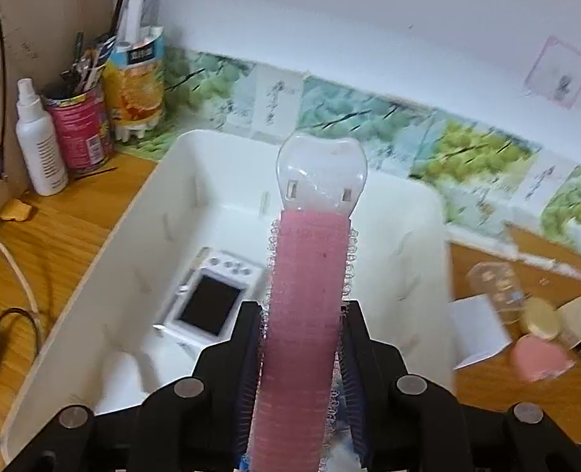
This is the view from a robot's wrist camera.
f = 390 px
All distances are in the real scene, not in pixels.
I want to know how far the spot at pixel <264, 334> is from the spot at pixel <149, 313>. 232mm
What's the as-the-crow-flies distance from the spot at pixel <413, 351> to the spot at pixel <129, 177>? 348mm
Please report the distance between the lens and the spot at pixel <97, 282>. 236mm
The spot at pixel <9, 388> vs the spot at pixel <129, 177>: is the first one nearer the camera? Yes
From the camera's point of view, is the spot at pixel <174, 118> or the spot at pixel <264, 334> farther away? The spot at pixel <174, 118>
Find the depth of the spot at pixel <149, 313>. 305mm
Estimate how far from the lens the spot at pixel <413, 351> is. 286mm
